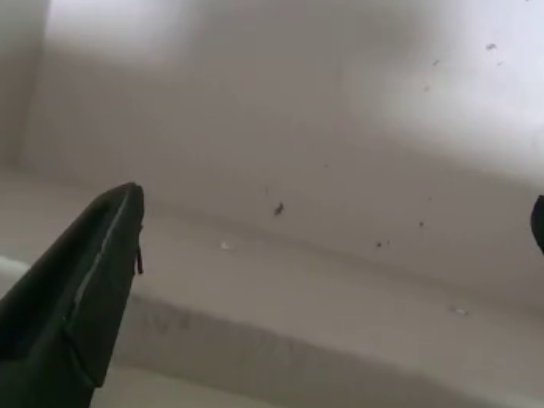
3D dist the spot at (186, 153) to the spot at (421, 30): 5 in
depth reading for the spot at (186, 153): 11 in
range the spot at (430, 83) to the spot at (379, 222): 3 in
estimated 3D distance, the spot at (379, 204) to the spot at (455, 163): 2 in
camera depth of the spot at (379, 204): 11 in
